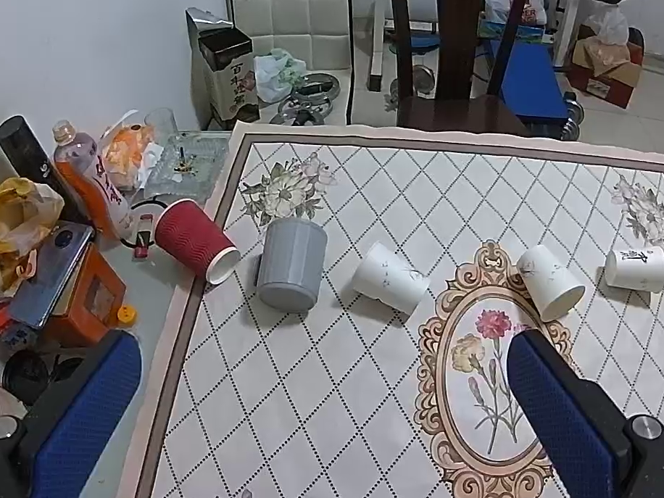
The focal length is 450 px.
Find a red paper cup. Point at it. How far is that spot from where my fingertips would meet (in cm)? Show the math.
Where the fingertips would meet: pixel (320, 318), depth ≈ 13.1 cm
Red paper cup: pixel (193, 241), depth ≈ 58.7 cm
Ahead = object depth - fingertip depth = 58.7 - 13.1 = 45.6 cm
Right of the fingertips ≈ -17.3 cm
Down from the fingertips ≈ 1.8 cm
Total distance = √(ahead² + right² + down²) = √(45.6² + (-17.3)² + 1.8²) = 48.8 cm
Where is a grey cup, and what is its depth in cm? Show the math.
Location: (293, 263)
Opposite edges: (281, 312), (301, 217)
Apparent span = √((301 - 281)² + (312 - 217)²) = 97 px
Actual span ≈ 12.6 cm
Depth = focal length · actual span / apparent span = 450 · 12.6 / 97 = 58.5 cm
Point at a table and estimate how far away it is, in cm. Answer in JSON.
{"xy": [319, 436], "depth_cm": 47.5}
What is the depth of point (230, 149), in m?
0.799
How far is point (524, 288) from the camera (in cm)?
57.8
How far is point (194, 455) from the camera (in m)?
0.461
